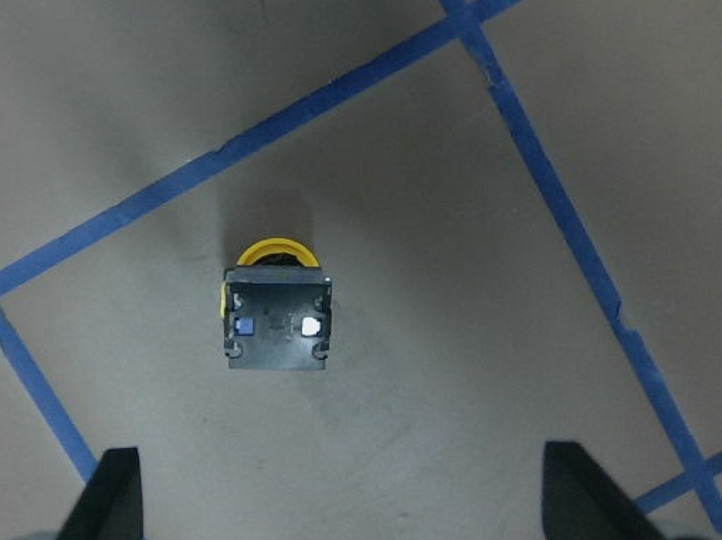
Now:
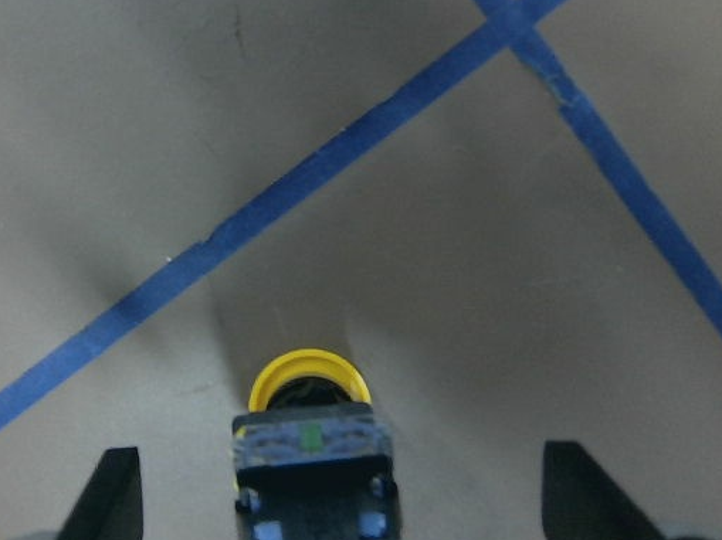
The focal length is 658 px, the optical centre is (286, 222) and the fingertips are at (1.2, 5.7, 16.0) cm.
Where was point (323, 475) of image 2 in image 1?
[284, 293]
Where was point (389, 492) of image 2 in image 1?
[326, 310]
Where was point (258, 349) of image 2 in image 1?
[245, 235]
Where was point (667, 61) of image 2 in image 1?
[572, 64]
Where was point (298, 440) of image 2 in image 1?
[271, 276]
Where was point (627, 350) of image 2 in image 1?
[512, 269]
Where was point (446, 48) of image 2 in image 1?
[413, 33]
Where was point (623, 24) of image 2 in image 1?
[544, 33]
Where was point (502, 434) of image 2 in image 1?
[413, 318]
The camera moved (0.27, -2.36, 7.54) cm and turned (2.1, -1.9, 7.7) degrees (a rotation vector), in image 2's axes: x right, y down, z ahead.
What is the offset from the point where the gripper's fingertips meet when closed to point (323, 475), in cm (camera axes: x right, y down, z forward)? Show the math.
Same point in image 1: (284, 293)
Lens distortion: small
Without the rotation = (284, 293) rotated by (-2.1, 1.9, -7.7) degrees = (317, 316)
Parallax in y = 316 - 475 = -159 px
Pixels from centre = 316 - 222 = 94 px
Depth = (focal length * move down - pixels from centre * move ahead) / parallax = (658 * (-2.36) - 94 * 7.54) / (-159) = (-1552.88 - 708.76) / (-159) = -2261.64 / (-159) = 14.2 cm
Right of the camera = (x - centre x) * depth / focal length = (323 - 286) * 14.2 / 658 = 0.8 cm
Down from the camera = (y - centre y) * depth / focal length = (475 - 222) * 14.2 / 658 = 5.5 cm
Offset = (right, down, depth) - fingertips = (0.8, 5.5, 14.2) - (1.2, 5.7, 16.0) = (-0.4, -0.2, -1.8) cm
If I closed now, would that point be between the fingertips? yes
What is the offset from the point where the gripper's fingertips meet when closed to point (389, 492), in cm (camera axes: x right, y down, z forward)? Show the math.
Same point in image 1: (326, 310)
Lens distortion: small
Without the rotation = (326, 310) rotated by (-2.1, 1.9, -7.7) degrees = (361, 327)
Parallax in y = 327 - 492 = -165 px
Pixels from centre = 327 - 222 = 105 px
Depth = (focal length * move down - pixels from centre * move ahead) / parallax = (658 * (-2.36) - 105 * 7.54) / (-165) = (-1552.88 - 791.7) / (-165) = -2344.58 / (-165) = 14.2 cm
Right of the camera = (x - centre x) * depth / focal length = (389 - 286) * 14.2 / 658 = 2.2 cm
Down from the camera = (y - centre y) * depth / focal length = (492 - 222) * 14.2 / 658 = 5.8 cm
Offset = (right, down, depth) - fingertips = (2.2, 5.8, 14.2) - (1.2, 5.7, 16.0) = (1.0, 0.1, -1.8) cm
If I closed now, would that point be between the fingertips? yes
